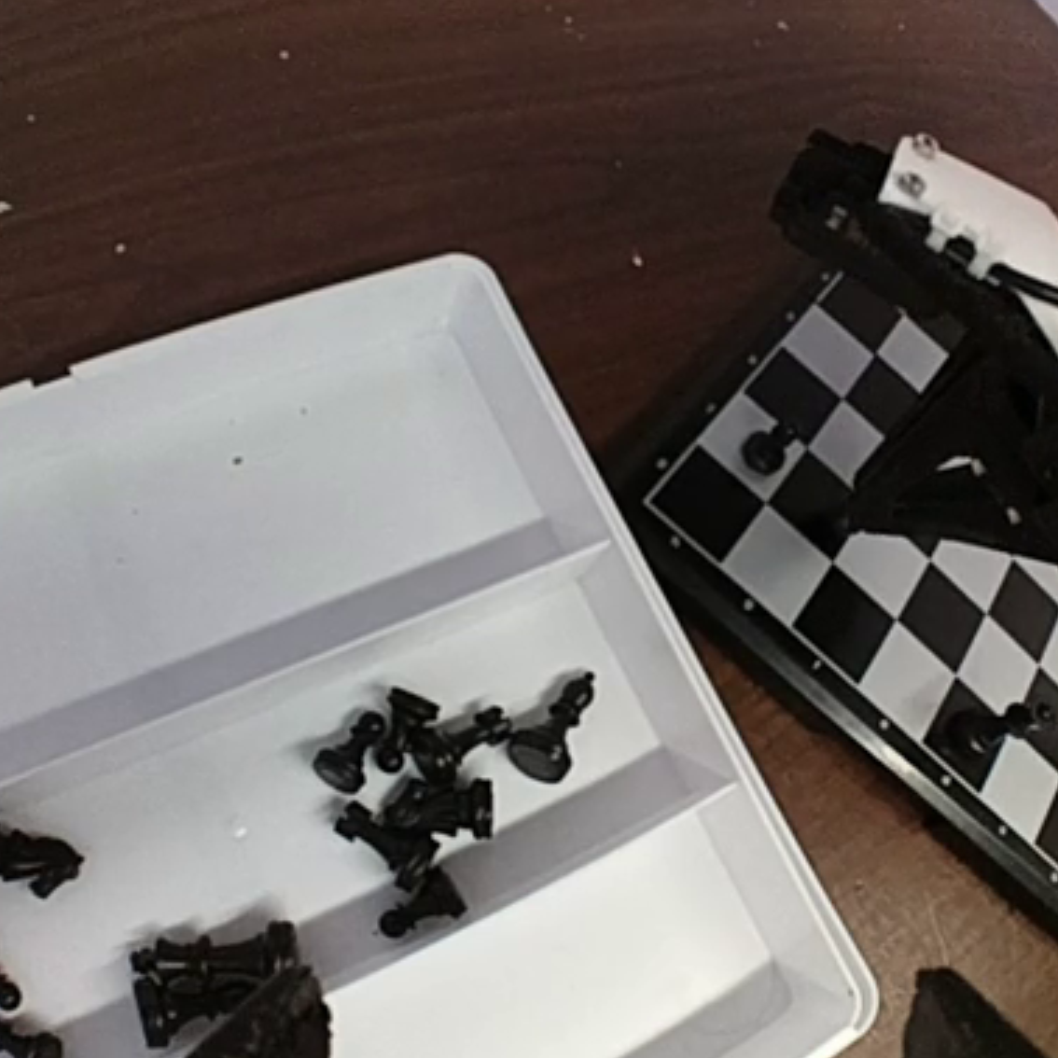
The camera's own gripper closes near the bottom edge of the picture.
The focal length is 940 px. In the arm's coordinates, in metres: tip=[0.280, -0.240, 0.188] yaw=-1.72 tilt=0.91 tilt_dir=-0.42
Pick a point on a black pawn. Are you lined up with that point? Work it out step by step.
Black pawn: pixel (438, 899)
Going straight down, the gripper lands at: (419, 981)
Gap right in the picture ≈ 0.004 m
Gap up in the picture ≈ 0.024 m
Picture right, in the arm's axes = (cos(yaw), sin(yaw)) = (cos(-1.72), sin(-1.72)) = (-0.149, -0.989)
Picture up, in the arm's axes = (-sin(yaw), cos(yaw)) = (0.989, -0.149)
Move = gap right * picture right + gap up * picture up = 0.004 * (-0.149, -0.989) + 0.024 * (0.989, -0.149) = (0.023, -0.008) m
Goal = tip + move = (0.280, -0.240) + (0.023, -0.008) = (0.303, -0.248) m
Distance to move = sqrt(0.023^2 + (-0.008)^2) = 0.024 m
Lined up (within 0.02 m)? 0.024 >= 0.02, so no
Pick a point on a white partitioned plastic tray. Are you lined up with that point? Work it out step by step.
White partitioned plastic tray: pixel (85, 605)
Going straight down, the gripper lands at: (419, 981)
Gap right in the picture ≈ -0.109 m
Gap up in the picture ≈ 0.097 m
Picture right, in the arm's axes = (cos(yaw), sin(yaw)) = (cos(-1.72), sin(-1.72)) = (-0.149, -0.989)
Picture up, in the arm's axes = (-sin(yaw), cos(yaw)) = (0.989, -0.149)
Move = gap right * picture right + gap up * picture up = -0.109 * (-0.149, -0.989) + 0.097 * (0.989, -0.149) = (0.112, 0.093) m
Goal = tip + move = (0.280, -0.240) + (0.112, 0.093) = (0.392, -0.147) m
Distance to move = sqrt(0.112^2 + 0.093^2) = 0.146 m
Lined up (within 0.02 m)? 0.146 >= 0.02, so no
